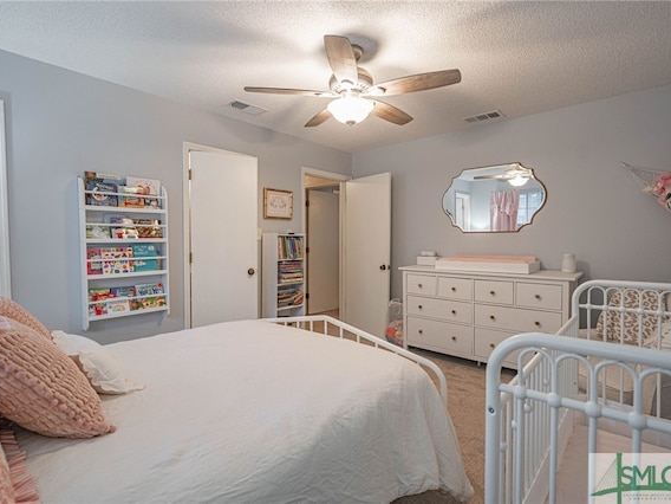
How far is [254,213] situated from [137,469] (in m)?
2.58

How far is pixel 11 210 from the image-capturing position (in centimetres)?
214

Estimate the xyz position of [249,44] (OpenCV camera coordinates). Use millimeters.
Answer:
(-503, -1215, 1988)

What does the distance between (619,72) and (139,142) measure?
3536mm

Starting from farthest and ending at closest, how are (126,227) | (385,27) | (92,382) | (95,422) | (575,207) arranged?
(575,207) → (126,227) → (385,27) → (92,382) → (95,422)

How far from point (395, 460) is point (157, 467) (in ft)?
2.55

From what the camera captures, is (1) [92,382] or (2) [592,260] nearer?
(1) [92,382]

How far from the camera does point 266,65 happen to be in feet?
7.32

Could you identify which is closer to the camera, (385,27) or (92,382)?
(92,382)

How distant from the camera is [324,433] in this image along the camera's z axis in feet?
3.39

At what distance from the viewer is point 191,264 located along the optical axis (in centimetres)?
295

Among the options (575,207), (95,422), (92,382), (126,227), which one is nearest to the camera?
(95,422)

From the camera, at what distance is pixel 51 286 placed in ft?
7.54

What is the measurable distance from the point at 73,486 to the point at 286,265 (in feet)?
9.09

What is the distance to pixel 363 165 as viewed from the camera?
176 inches

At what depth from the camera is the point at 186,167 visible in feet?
9.59

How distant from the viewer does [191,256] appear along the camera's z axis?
116 inches

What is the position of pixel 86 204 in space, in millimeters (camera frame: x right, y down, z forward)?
(-1741, -335, 2362)

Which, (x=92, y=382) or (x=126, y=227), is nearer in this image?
(x=92, y=382)

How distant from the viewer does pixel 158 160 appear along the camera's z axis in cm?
278

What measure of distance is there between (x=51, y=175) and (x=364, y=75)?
2186 mm

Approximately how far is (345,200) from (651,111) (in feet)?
9.68

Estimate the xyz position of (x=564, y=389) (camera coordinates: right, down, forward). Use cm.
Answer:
(104, 63, 156)
